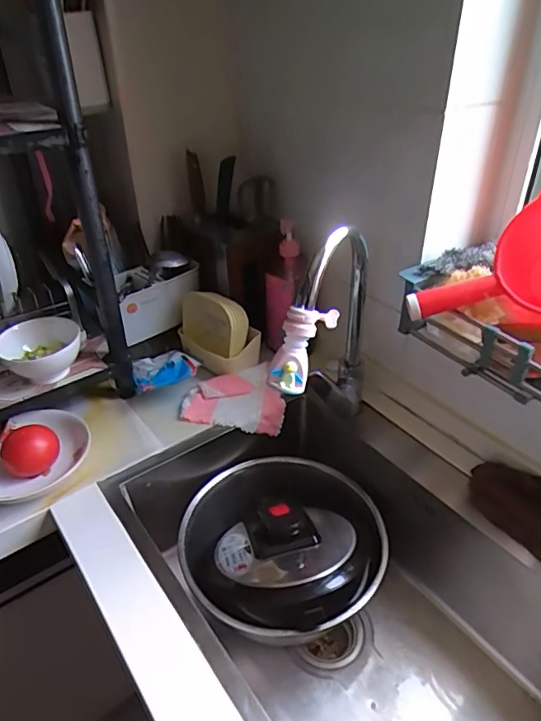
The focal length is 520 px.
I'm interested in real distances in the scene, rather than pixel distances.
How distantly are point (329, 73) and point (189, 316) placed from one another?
0.517 m

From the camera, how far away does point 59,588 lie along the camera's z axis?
2.817 feet

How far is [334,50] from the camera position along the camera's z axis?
940 mm

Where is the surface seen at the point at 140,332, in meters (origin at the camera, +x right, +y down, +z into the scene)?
(-0.246, -0.054, 0.984)

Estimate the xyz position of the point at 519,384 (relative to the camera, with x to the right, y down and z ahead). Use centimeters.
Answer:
(31.0, 3.0, 64.6)

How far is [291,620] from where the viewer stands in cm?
66.5

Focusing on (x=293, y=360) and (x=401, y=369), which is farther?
(x=401, y=369)

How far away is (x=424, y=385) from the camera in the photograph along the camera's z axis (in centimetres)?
87.4

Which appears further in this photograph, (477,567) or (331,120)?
(331,120)

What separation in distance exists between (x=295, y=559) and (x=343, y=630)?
0.162 m

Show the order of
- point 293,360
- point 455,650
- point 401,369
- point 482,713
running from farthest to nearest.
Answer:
point 401,369 → point 455,650 → point 482,713 → point 293,360

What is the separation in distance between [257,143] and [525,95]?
0.459 metres

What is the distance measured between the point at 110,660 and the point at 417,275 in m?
0.883

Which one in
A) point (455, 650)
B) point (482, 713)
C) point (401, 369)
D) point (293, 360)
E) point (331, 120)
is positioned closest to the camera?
point (293, 360)

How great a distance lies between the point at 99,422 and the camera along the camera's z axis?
0.880 m

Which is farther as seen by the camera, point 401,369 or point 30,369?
point 401,369

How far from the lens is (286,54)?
2.784 feet

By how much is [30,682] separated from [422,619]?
673 millimetres

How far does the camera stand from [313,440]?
966 mm

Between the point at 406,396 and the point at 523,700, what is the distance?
1.487ft

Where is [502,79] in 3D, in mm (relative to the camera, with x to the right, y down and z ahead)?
(315, -381, 704)

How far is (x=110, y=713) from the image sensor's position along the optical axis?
1102 millimetres

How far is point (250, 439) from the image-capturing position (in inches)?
36.25
